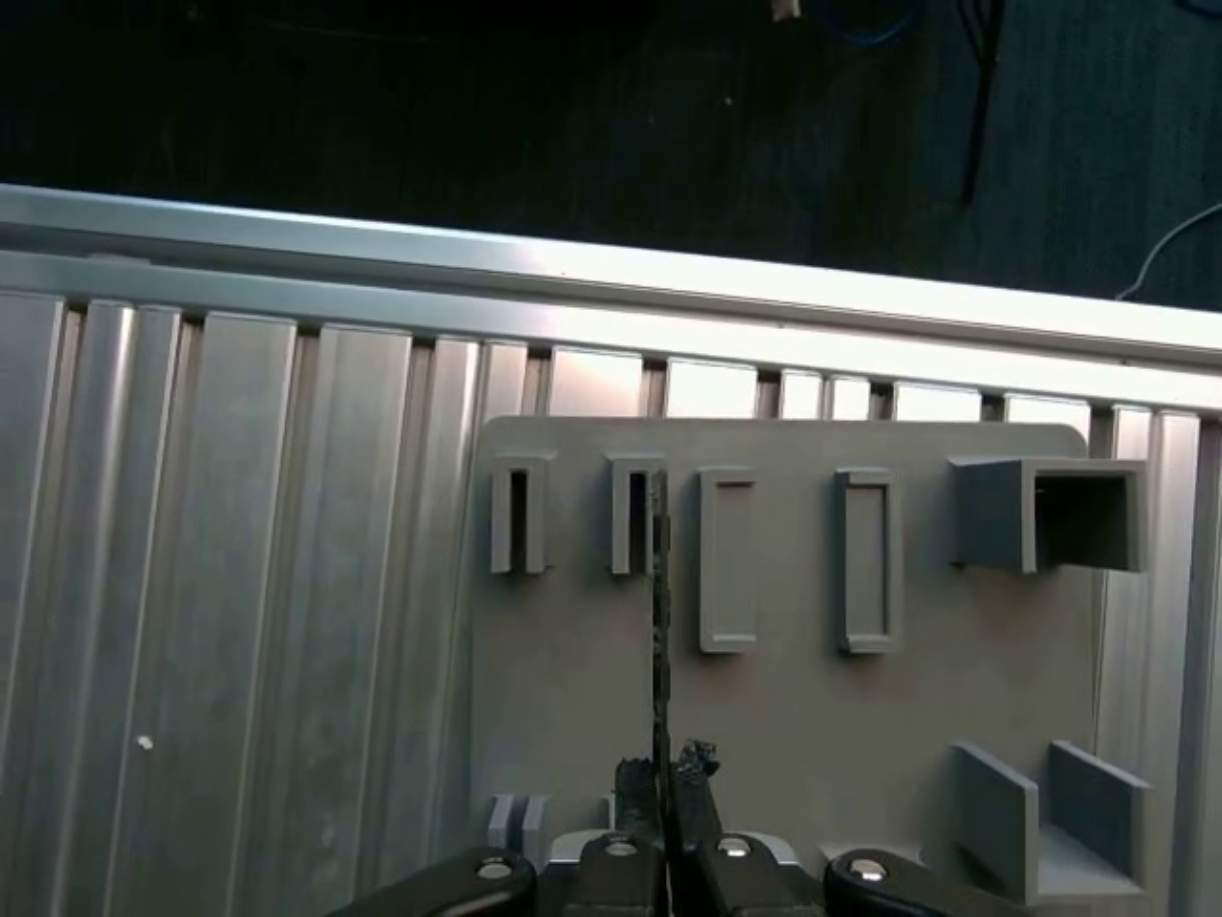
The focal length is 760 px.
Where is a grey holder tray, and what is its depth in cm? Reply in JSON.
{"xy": [881, 639], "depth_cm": 24.2}
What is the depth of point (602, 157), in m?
1.076
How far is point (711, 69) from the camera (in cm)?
108.9
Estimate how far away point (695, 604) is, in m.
0.248
